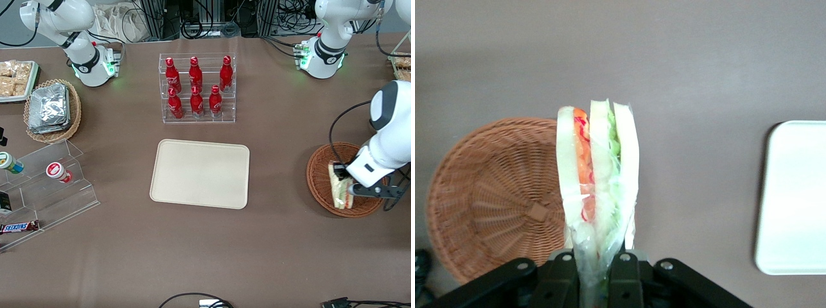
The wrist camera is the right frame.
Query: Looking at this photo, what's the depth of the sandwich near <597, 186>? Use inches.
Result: 5.2 in.
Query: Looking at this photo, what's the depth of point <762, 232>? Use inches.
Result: 16.5 in.
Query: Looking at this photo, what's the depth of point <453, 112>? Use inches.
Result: 14.8 in.
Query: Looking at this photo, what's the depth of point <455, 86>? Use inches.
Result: 14.5 in.
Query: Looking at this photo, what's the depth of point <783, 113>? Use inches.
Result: 15.4 in.
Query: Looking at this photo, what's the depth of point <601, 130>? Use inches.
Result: 5.9 in.
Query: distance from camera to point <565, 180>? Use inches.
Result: 5.3 in.
